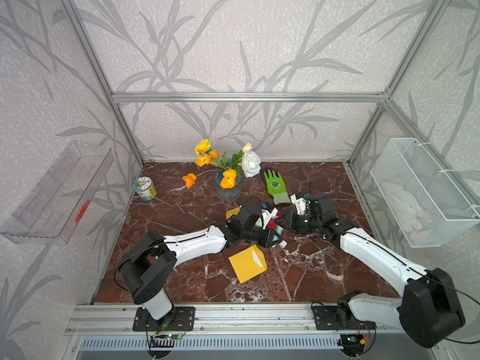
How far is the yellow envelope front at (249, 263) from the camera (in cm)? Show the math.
Edges: (234, 271), (264, 255)
True size ≈ 13.2 cm
Size in pixels = √((264 − 234)² + (271 − 255)²) = 34 px
Focal length ≈ 220 px
Depth = focal length × true size ÷ size in pixels = 220 × 13.2 ÷ 34 = 85.4 cm
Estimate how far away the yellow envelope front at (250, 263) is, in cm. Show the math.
Edges: (243, 250), (256, 276)
True size ≈ 11.0 cm
Size in pixels = √((256 − 243)² + (276 − 250)²) = 29 px
Depth = focal length × true size ÷ size in pixels = 220 × 11.0 ÷ 29 = 83.4 cm
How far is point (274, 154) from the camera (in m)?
1.25
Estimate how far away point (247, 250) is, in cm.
91.0
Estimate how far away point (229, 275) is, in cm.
85.0
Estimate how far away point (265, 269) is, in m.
0.86
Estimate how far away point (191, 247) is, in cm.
51.7
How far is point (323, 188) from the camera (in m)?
1.12
